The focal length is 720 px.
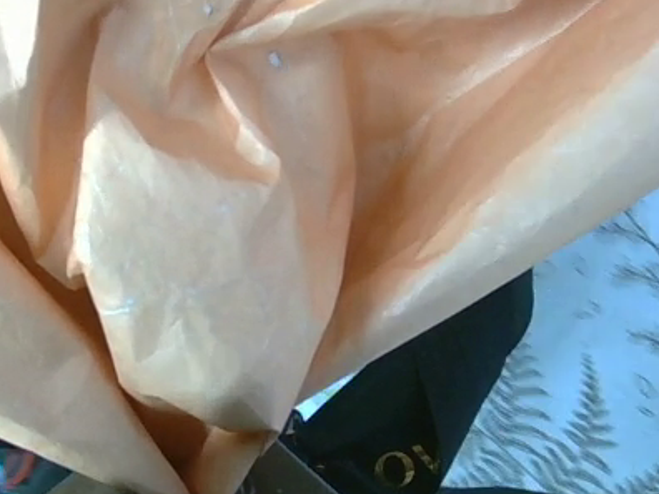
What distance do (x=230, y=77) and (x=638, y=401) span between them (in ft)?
0.835

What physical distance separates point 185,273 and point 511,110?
0.139 feet

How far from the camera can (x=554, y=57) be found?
8.7 centimetres

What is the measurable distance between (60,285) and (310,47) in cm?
3.8

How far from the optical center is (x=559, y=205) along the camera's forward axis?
87 mm

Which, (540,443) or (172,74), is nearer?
(172,74)

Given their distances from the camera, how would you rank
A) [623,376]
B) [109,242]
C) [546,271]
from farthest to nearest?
[546,271]
[623,376]
[109,242]

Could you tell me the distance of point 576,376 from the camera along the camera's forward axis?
296 mm

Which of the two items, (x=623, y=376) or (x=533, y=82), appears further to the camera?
(x=623, y=376)

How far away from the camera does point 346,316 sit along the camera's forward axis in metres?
0.094

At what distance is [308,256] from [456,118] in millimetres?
26

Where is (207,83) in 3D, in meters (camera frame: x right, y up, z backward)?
(-0.013, 0.017, -0.074)

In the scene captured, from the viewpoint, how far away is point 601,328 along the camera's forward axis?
0.970ft

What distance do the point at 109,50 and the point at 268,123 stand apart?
1.8 centimetres

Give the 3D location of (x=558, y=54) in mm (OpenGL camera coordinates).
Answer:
(25, 21, -87)

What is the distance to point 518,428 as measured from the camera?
0.993 ft

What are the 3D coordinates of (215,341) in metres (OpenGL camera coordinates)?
(-0.013, -0.010, -0.078)

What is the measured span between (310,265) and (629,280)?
0.242 metres

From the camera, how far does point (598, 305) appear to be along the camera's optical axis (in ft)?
0.977

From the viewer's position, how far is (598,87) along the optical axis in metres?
0.083

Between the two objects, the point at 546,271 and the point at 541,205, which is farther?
the point at 546,271

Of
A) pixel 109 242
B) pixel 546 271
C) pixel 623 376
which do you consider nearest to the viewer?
pixel 109 242

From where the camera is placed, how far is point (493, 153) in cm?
8.8
